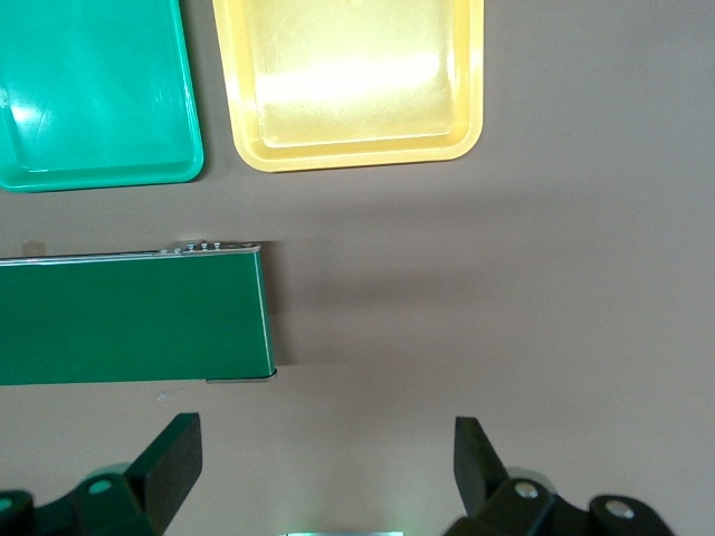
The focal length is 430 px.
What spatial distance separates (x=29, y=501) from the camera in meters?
0.107

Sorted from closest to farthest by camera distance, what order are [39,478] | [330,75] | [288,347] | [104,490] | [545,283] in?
1. [104,490]
2. [330,75]
3. [545,283]
4. [288,347]
5. [39,478]

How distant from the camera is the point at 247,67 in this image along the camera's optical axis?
461 mm

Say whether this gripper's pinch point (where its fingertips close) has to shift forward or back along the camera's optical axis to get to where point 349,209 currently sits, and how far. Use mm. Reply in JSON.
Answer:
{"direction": "forward", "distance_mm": 345}

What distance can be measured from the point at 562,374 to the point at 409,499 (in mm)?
289

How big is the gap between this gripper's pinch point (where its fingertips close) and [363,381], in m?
0.424

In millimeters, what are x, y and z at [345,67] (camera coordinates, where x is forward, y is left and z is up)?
(463, 16, 218)

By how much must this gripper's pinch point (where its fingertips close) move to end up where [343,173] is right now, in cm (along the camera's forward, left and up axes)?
(33.3, 0.8, 17.0)

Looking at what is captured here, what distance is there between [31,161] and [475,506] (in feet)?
1.975

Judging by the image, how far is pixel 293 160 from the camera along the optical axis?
471 mm

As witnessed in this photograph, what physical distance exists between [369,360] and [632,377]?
0.346 metres

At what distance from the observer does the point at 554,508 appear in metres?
0.099

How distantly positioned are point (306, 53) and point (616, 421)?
1.998 ft

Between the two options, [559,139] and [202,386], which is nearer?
[559,139]

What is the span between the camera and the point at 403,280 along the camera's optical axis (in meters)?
0.533

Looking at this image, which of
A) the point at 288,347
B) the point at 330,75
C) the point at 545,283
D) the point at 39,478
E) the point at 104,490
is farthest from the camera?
the point at 39,478

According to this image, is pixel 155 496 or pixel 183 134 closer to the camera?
pixel 155 496

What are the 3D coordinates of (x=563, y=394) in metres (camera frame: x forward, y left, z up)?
(0.573, -0.271, -0.166)

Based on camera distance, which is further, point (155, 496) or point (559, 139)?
point (559, 139)

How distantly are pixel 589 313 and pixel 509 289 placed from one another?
106 mm

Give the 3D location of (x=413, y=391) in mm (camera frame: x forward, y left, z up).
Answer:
(580, -72, -163)

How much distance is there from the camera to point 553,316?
1.772 feet

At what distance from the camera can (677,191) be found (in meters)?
0.488

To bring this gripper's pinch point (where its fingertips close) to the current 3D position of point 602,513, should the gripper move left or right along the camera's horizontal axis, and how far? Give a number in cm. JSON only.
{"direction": "right", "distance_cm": 6.4}

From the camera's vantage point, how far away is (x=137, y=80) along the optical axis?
47.3 cm

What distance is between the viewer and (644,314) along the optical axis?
534 millimetres

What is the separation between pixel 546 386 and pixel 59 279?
60.6 centimetres
